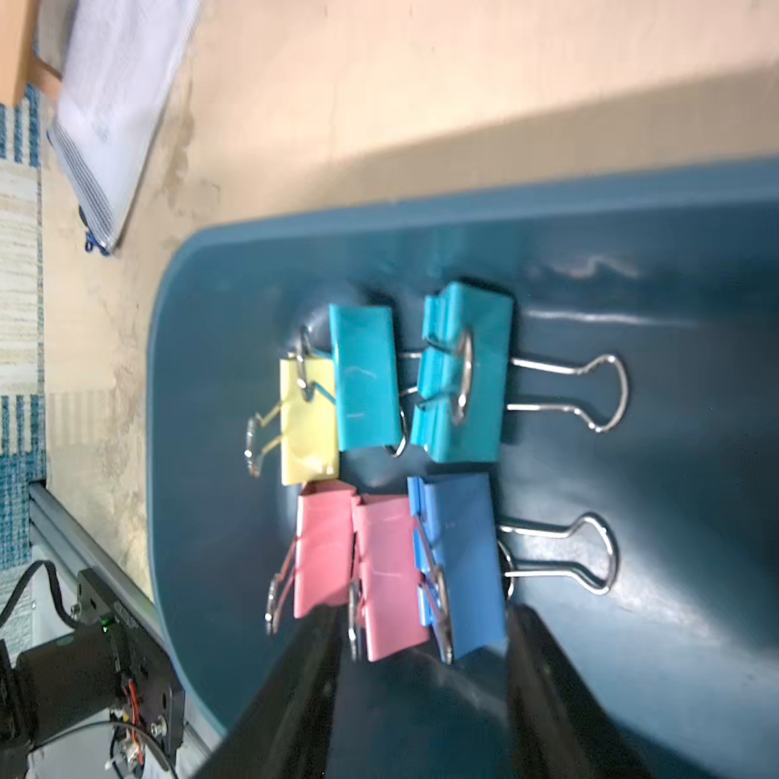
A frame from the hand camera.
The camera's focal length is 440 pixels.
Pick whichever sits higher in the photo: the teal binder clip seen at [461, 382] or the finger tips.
The teal binder clip seen at [461, 382]
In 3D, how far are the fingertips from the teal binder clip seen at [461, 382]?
6.6 cm
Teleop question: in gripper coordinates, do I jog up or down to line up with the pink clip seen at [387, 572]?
Down
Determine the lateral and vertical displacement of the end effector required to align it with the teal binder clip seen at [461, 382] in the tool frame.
Right by 1.1 cm, up by 2.8 cm
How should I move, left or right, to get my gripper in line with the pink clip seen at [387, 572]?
Left
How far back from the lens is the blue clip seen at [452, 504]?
14.5 cm
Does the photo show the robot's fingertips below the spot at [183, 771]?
No
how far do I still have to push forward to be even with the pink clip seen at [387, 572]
5.2 cm
